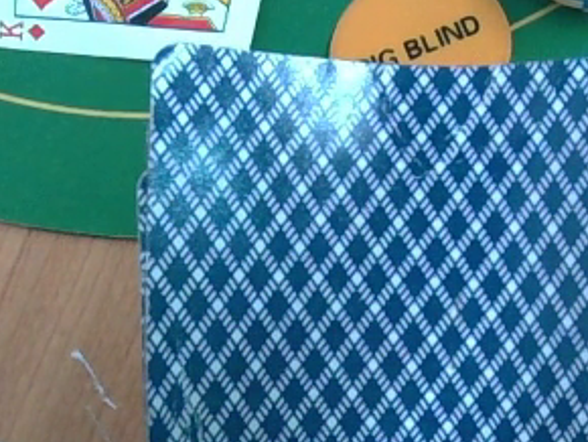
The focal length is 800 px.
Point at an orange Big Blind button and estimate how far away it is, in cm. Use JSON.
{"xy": [422, 29], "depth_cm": 21.2}
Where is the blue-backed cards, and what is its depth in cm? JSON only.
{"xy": [432, 372], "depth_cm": 7.7}
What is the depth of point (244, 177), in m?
0.08
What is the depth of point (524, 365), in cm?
7.6
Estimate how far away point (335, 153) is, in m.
0.08
